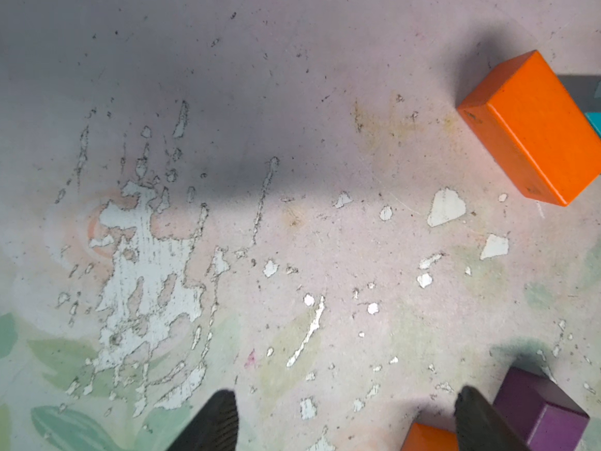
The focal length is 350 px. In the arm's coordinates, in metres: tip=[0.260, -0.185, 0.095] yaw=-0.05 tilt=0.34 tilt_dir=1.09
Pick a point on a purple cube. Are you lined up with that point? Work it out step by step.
Purple cube: at (533, 405)
Going straight down, the gripper lands at: (324, 267)
Offset right in the picture ~ 0.103 m
Offset up in the picture ~ -0.066 m
Picture right, in the arm's axes = (cos(yaw), sin(yaw)) = (cos(-0.05), sin(-0.05)) = (0.999, -0.050)
Picture up, in the arm's axes = (-sin(yaw), cos(yaw)) = (0.050, 0.999)
Move = offset right * picture right + offset up * picture up = 0.103 * (0.999, -0.050) + (-0.066) * (0.050, 0.999) = (0.100, -0.071) m
New position = tip + move = (0.260, -0.185) + (0.100, -0.071) = (0.360, -0.256) m
Length of the move = sqrt(0.100**2 + (-0.071)**2) = 0.123 m
Lined up (within 0.02 m)? 0.123 >= 0.02, so no
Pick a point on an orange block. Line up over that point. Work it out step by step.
Orange block: at (533, 129)
Going straight down, the gripper lands at: (324, 267)
Offset right in the picture ~ 0.085 m
Offset up in the picture ~ 0.063 m
Picture right, in the arm's axes = (cos(yaw), sin(yaw)) = (cos(-0.05), sin(-0.05)) = (0.999, -0.050)
Picture up, in the arm's axes = (-sin(yaw), cos(yaw)) = (0.050, 0.999)
Move = offset right * picture right + offset up * picture up = 0.085 * (0.999, -0.050) + 0.063 * (0.050, 0.999) = (0.088, 0.059) m
New position = tip + move = (0.260, -0.185) + (0.088, 0.059) = (0.348, -0.126) m
Length of the move = sqrt(0.088**2 + 0.059**2) = 0.106 m
Lined up before moving (within 0.02 m)? 0.106 >= 0.02, so no
